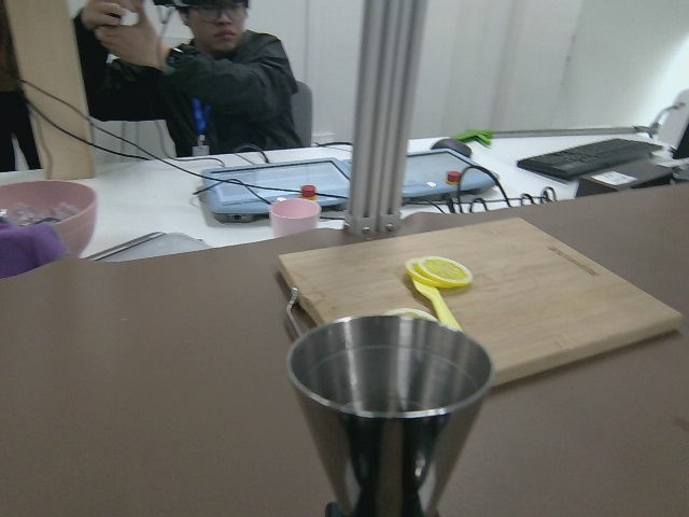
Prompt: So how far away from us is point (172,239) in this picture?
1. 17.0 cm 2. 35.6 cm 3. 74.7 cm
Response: 3

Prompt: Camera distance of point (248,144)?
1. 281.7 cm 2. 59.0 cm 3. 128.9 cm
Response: 3

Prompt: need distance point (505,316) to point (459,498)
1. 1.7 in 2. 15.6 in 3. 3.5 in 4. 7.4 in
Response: 4

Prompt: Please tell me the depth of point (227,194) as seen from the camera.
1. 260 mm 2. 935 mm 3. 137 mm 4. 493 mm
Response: 2

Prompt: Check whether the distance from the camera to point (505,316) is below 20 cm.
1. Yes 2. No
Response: 2

